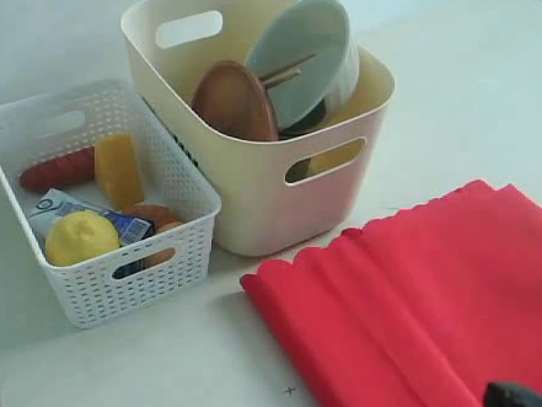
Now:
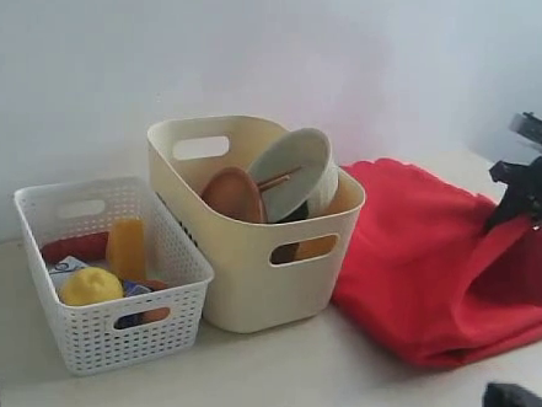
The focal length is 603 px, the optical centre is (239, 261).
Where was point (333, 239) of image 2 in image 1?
[359, 142]
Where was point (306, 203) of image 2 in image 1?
[323, 101]
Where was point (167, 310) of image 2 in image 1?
[172, 250]
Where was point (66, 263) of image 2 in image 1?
[50, 199]
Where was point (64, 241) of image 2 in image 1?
[44, 165]
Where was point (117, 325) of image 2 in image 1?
[116, 275]
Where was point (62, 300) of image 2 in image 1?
[48, 260]
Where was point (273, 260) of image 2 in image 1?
[289, 178]
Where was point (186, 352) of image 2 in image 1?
[199, 286]
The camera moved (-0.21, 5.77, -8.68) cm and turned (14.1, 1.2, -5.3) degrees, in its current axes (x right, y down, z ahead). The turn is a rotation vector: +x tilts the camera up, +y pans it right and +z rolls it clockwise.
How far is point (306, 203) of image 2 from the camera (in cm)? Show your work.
Same point in image 1: (323, 101)
Lens distortion: small
Corrected for the turn = (323, 101) rotated by (-14.1, -1.2, 5.3) degrees = (315, 261)
Shift in y = 261 - 203 = 58 px
Pixels from centre = 261 - 261 = 0 px
Depth = (focal length * move down - pixels from centre * move ahead) / shift = (603 * 5.77 - 0 * (-8.68)) / 58 = (3479.31 - 0) / 58 = 3479.31 / 58 = 60.0 cm
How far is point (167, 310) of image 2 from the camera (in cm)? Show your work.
Same point in image 1: (172, 250)
Lens distortion: small
Corrected for the turn = (172, 250) rotated by (-14.1, -1.2, 5.3) degrees = (152, 394)
Shift in y = 394 - 310 = 84 px
Pixels from centre = 394 - 261 = 133 px
Depth = (focal length * move down - pixels from centre * move ahead) / shift = (603 * 5.77 - 133 * (-8.68)) / 84 = (3479.31 - (-1154.44)) / 84 = 4633.75 / 84 = 55.2 cm
